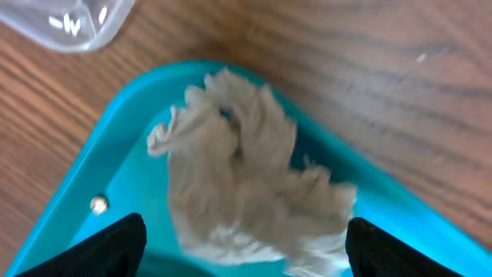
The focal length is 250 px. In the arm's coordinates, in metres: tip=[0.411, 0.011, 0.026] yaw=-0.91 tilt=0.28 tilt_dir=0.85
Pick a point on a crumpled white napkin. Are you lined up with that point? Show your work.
Crumpled white napkin: pixel (246, 177)
Going straight down, the gripper lands at: (245, 220)
Gap right in the image: about 0.000 m
Gap up in the image: about 0.016 m
Image right, in the arm's axes = (cos(yaw), sin(yaw)) = (cos(-0.91), sin(-0.91)) = (0.614, -0.790)
Image up, in the arm's axes = (-sin(yaw), cos(yaw)) = (0.790, 0.614)
Move = gap right * image right + gap up * image up = 0.000 * (0.614, -0.790) + 0.016 * (0.790, 0.614) = (0.013, 0.010) m
Target = tip + move = (0.411, 0.011) + (0.013, 0.010) = (0.424, 0.021) m
Distance to move = sqrt(0.013^2 + 0.010^2) = 0.016 m
Lined up (within 0.02 m)? 0.016 < 0.02, so yes
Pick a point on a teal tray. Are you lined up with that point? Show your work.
Teal tray: pixel (115, 201)
Going straight down, the gripper lands at: (245, 220)
Gap right in the image: about -0.069 m
Gap up in the image: about -0.006 m (measured in the arm's xy plane; from this camera angle, the point appears above the landing spot)
Image right, in the arm's axes = (cos(yaw), sin(yaw)) = (cos(-0.91), sin(-0.91)) = (0.614, -0.790)
Image up, in the arm's axes = (-sin(yaw), cos(yaw)) = (0.790, 0.614)
Move = gap right * image right + gap up * image up = -0.069 * (0.614, -0.790) + (-0.006) * (0.790, 0.614) = (-0.047, 0.051) m
Target = tip + move = (0.411, 0.011) + (-0.047, 0.051) = (0.364, 0.062) m
Distance to move = sqrt((-0.047)^2 + 0.051^2) = 0.069 m
Lined up (within 0.02 m)? 0.069 >= 0.02, so no
